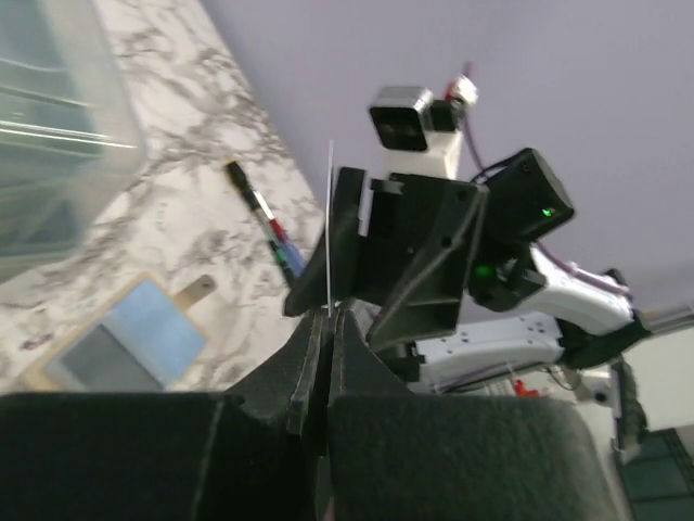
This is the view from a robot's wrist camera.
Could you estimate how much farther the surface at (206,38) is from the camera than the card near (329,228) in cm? 44.4 centimeters.
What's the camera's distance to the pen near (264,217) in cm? 66.6 centimeters.
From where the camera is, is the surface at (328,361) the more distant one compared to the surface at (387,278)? No.
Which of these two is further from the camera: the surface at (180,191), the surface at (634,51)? The surface at (634,51).
